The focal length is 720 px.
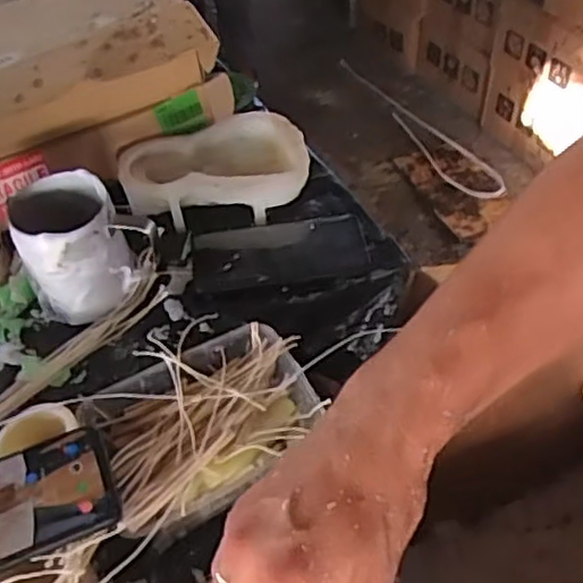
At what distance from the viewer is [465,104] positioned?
1914 millimetres

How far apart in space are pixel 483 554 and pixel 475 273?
57.3cm

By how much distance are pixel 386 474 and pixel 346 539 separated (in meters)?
0.03

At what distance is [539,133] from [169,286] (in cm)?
135.8

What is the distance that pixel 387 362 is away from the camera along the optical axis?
0.36 m

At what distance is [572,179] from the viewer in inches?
14.39

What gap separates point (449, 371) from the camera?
351mm

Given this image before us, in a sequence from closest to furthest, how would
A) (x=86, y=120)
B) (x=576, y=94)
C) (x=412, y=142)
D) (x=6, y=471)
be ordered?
(x=6, y=471) → (x=86, y=120) → (x=576, y=94) → (x=412, y=142)

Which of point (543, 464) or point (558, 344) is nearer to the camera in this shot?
point (558, 344)

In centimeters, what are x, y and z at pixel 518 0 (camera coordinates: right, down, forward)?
(54.0, -69.1, 168.2)

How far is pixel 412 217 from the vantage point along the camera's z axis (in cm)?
170.7

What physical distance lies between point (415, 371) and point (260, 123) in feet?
1.45

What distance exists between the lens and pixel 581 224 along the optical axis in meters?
0.36

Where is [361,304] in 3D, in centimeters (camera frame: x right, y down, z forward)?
(6.1, 1.1, 64.0)

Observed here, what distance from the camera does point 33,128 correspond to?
64.1 centimetres

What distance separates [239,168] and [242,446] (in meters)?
0.31

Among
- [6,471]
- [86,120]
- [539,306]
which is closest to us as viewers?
[539,306]

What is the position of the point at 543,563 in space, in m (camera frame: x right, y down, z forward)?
(0.279, 0.300, 0.832)

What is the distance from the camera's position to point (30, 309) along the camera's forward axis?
2.079 ft

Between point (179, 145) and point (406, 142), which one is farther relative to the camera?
point (406, 142)

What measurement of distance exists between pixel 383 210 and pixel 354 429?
1.42 m

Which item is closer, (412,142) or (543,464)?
(543,464)

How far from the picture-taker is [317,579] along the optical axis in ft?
1.04
